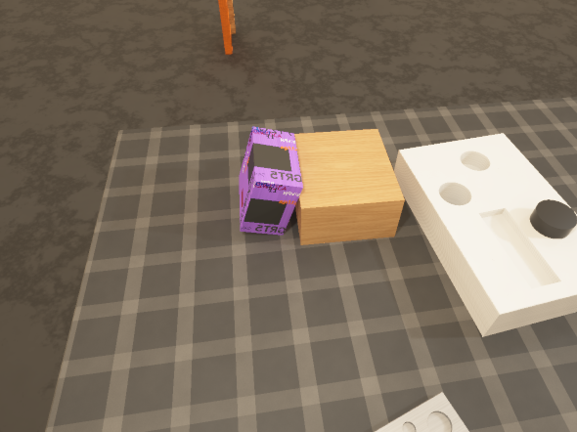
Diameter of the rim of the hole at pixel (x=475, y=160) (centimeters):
3.2
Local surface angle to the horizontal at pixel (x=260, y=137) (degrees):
16
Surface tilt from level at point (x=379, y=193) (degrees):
0
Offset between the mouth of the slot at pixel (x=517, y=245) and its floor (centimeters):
0.9
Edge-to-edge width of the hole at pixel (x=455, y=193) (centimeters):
3.3
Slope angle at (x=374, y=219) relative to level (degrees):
90
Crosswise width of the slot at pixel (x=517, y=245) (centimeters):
3.0
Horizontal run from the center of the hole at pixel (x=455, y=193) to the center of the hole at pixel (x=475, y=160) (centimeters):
6.0
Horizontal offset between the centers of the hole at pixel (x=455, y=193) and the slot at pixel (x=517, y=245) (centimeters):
7.6
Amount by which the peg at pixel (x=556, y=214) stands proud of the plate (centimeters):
1.5
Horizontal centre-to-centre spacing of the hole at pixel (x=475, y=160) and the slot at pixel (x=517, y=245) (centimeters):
11.4
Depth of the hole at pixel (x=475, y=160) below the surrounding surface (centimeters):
2.0
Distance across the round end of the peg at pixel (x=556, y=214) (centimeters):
3.6
